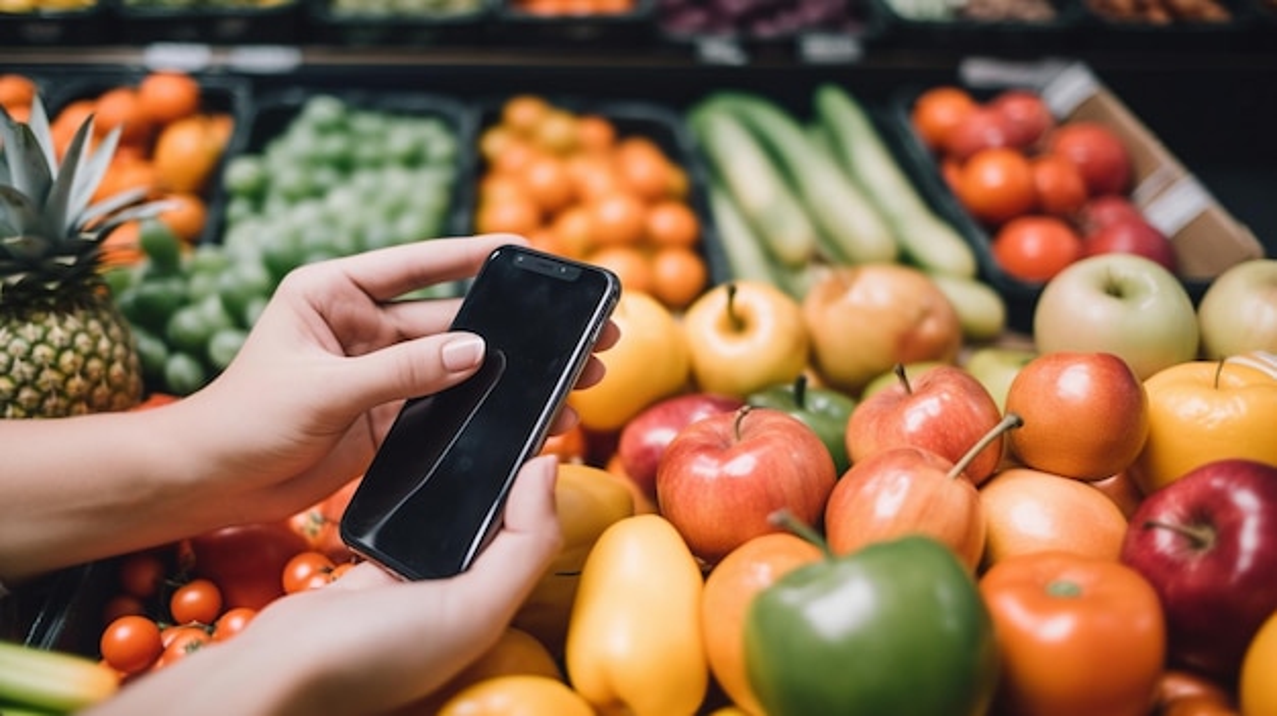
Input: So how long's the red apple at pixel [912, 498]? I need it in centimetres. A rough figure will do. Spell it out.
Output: Nine centimetres
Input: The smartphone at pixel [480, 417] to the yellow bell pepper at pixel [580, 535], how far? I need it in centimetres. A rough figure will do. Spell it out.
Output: Seven centimetres
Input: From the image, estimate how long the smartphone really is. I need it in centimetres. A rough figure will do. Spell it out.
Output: Sixteen centimetres
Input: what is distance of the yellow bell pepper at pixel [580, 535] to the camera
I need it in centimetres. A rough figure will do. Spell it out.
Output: Fifty-four centimetres
